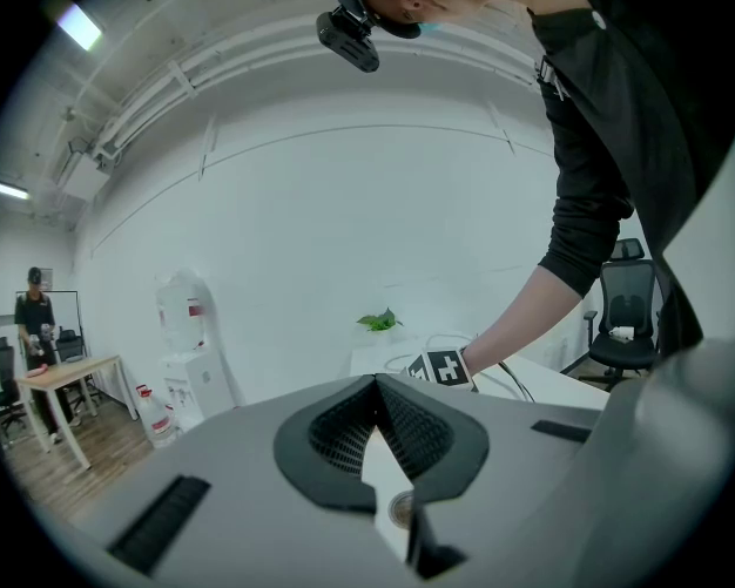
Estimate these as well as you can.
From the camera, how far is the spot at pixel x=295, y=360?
The spot at pixel x=295, y=360 sits about 95.2 cm away.
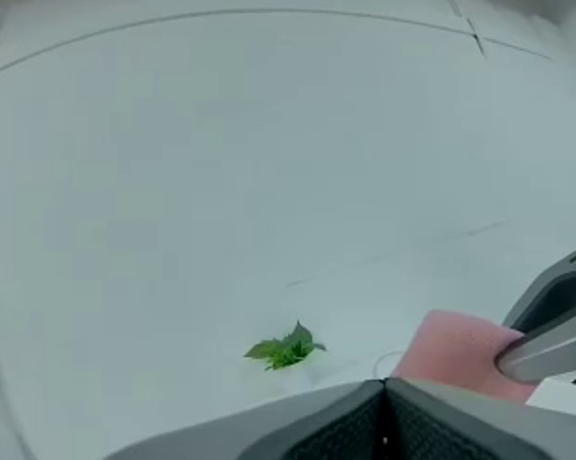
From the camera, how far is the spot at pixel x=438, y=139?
The spot at pixel x=438, y=139 sits about 104.4 cm away.
